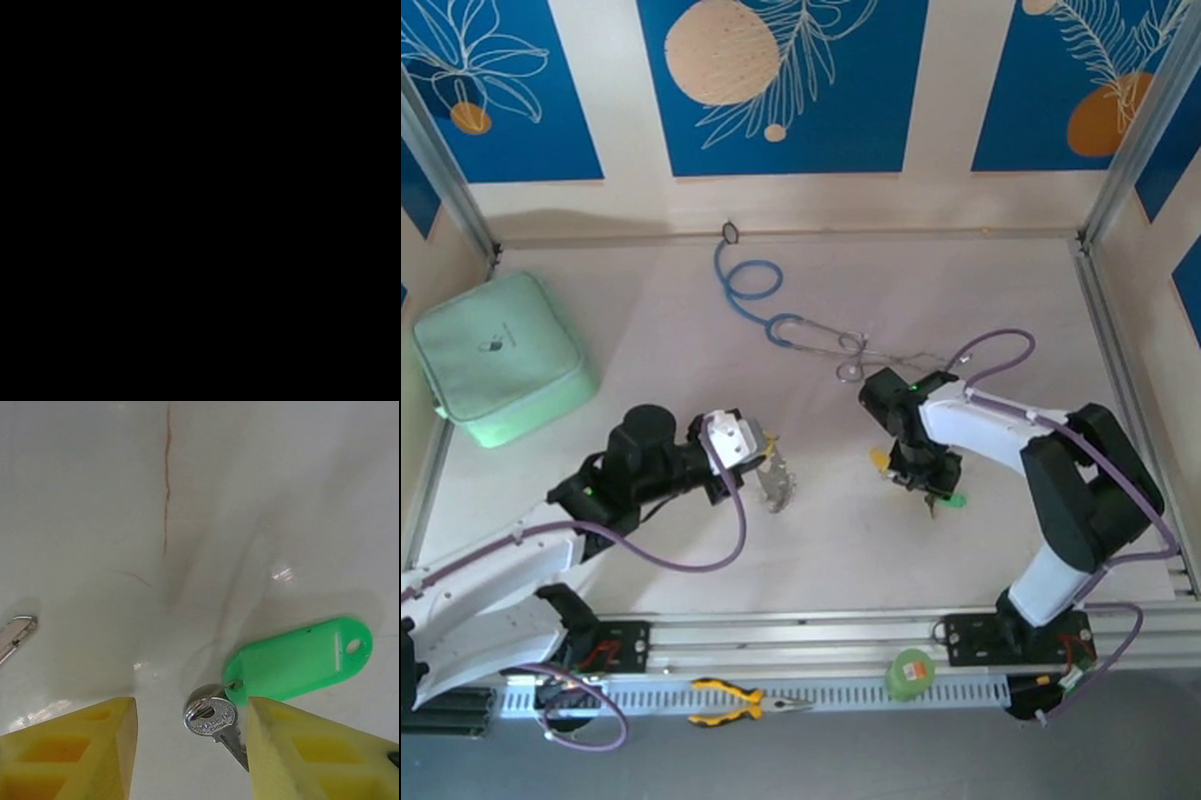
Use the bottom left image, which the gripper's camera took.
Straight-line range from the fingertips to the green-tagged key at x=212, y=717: 1.7 cm.
